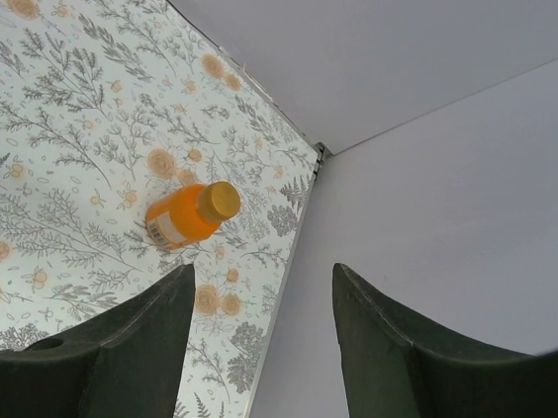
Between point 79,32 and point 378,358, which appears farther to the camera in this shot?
point 79,32

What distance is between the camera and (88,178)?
0.419 m

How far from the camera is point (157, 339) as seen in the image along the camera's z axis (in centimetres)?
9.6

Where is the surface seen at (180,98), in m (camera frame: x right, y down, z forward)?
(-0.137, -0.154, 0.541)

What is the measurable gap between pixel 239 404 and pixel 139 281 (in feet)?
0.675

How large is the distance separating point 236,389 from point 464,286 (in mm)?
302

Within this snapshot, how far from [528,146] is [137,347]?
53.4 cm

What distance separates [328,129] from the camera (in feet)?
2.390

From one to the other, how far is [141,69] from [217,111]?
122 mm

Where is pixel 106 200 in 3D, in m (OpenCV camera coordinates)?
(-0.193, -0.010, 0.427)

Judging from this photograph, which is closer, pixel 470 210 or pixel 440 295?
pixel 440 295

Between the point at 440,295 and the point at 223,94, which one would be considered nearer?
the point at 440,295

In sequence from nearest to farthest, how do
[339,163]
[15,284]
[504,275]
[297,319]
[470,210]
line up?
1. [15,284]
2. [504,275]
3. [470,210]
4. [297,319]
5. [339,163]

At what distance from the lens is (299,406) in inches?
18.83

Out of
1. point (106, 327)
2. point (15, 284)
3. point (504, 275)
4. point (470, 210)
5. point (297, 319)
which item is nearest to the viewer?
point (106, 327)

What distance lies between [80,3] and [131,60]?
83mm

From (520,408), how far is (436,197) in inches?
20.65

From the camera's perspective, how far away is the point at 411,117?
0.664m

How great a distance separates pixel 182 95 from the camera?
21.47 inches

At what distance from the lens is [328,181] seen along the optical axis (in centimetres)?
73.0

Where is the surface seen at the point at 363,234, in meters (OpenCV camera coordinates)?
(0.126, 0.039, 0.585)

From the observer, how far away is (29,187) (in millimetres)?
374

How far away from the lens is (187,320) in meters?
0.132
